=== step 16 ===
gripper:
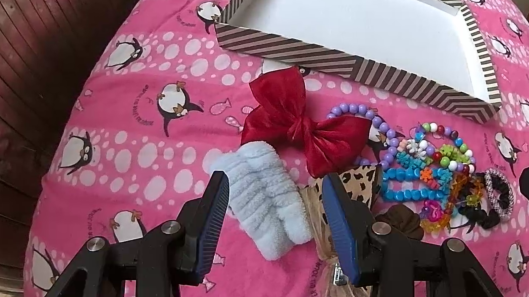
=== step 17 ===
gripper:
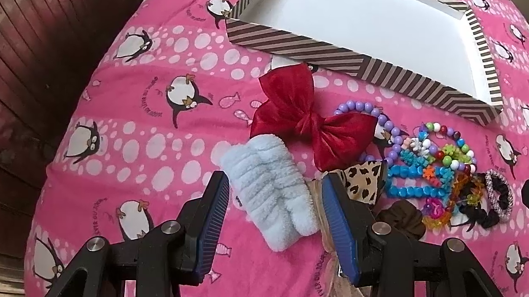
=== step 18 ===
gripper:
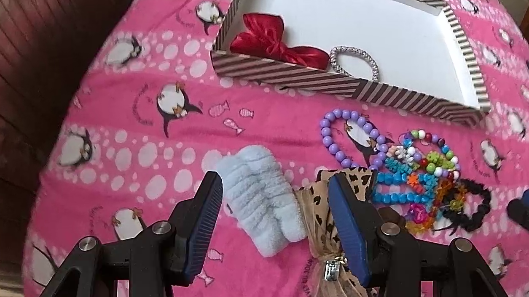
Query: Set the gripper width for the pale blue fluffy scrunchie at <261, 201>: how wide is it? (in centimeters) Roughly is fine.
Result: 5 centimetres
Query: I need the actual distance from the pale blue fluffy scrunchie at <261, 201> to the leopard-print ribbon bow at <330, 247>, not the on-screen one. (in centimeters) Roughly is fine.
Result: My estimate is 6 centimetres.
